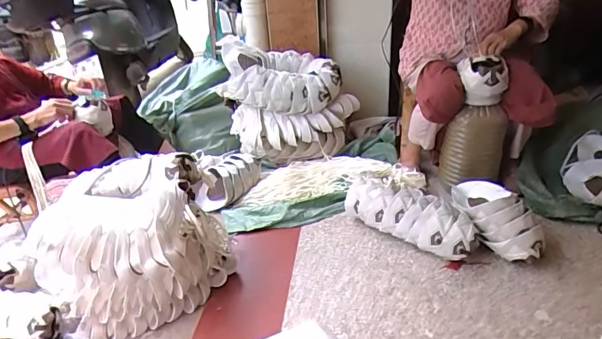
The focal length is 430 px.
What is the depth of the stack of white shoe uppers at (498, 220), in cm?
129.2
